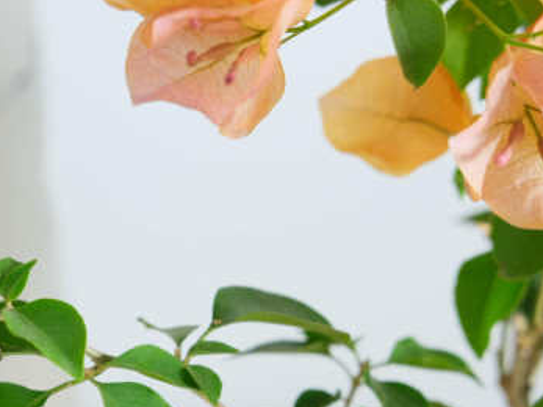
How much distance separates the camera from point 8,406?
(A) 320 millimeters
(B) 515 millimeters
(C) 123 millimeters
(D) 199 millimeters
(A)
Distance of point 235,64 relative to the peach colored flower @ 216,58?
4 millimeters
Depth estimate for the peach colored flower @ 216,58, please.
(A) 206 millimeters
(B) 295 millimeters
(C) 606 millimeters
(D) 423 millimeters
(B)
